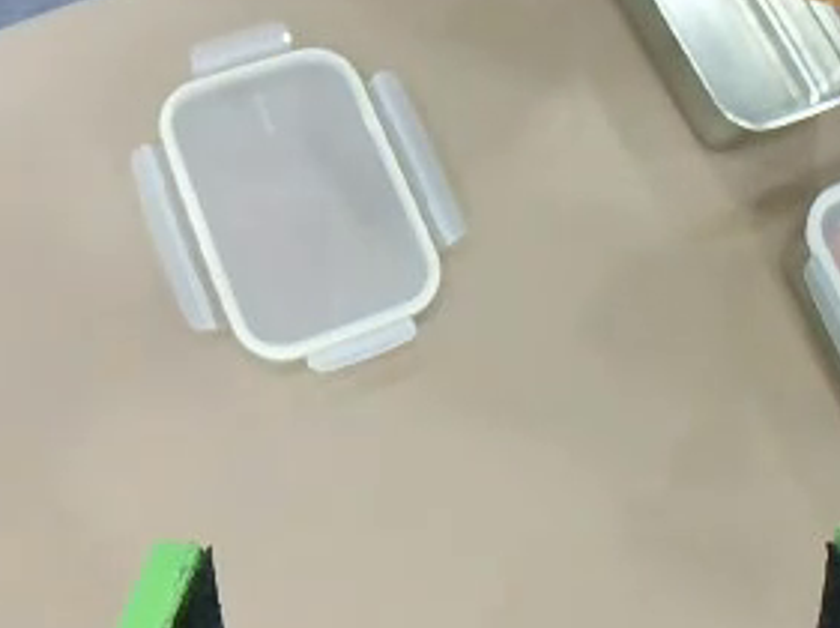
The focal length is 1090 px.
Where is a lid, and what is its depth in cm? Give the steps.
Position in the image: (300, 207)
Opposite edges: (197, 243), (395, 158)
Apparent size = √((395 − 197)² + (243 − 158)²) = 215 px
Actual size ≈ 13.1 cm
Distance from the camera = focal length × actual size / apparent size = 1090 × 13.1 / 215 = 66.4 cm
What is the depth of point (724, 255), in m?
0.703
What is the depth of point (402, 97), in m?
0.674
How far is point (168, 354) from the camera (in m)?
0.594
